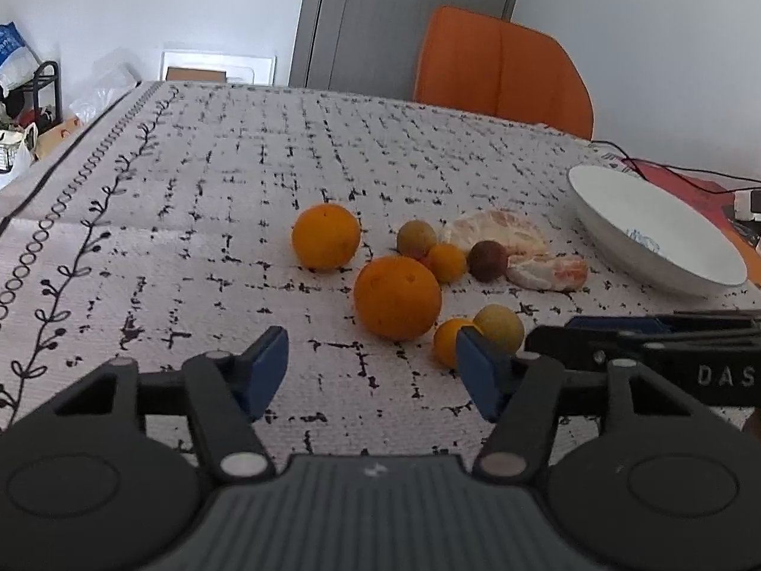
- the white bowl vs the small orange fruit at pixel (396,295), which is further away
= white bowl
- Does a 6 centimeters opening suffice to grasp the small orange fruit at pixel (396,295) across its width?
= Yes.
